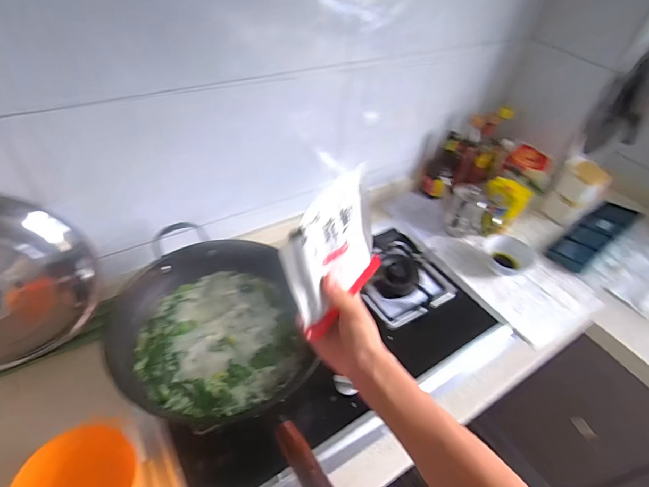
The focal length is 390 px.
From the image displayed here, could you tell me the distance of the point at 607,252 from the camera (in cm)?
106.1

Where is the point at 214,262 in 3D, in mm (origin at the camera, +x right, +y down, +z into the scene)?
(-221, 38, 778)

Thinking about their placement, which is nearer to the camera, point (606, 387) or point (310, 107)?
point (310, 107)

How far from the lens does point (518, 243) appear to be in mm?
994

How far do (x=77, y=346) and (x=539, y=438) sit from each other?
4.356 feet

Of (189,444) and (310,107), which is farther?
(310,107)

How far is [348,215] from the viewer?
38.4 cm

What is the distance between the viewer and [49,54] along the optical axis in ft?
1.762

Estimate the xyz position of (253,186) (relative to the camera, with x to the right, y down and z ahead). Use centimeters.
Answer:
(-15.3, -12.3, 83.9)

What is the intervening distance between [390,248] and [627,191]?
0.921m

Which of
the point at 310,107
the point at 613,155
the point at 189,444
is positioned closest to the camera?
the point at 189,444

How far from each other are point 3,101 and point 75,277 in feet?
1.054

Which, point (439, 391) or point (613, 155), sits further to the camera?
point (613, 155)

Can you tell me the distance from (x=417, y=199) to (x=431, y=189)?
0.169 feet

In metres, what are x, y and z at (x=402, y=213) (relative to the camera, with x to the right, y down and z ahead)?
(0.230, -0.087, 1.129)

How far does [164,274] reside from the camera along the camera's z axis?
28.78 inches

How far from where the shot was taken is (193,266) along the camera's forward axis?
0.762 m

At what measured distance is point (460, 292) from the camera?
92.4cm

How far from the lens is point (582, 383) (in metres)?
1.033

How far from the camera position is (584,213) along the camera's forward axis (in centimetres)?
117.3

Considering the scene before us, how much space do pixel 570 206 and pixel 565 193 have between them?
0.135 ft

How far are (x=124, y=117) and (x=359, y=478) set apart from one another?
714 millimetres

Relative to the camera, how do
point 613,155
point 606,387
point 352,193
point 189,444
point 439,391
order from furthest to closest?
point 613,155, point 606,387, point 439,391, point 189,444, point 352,193
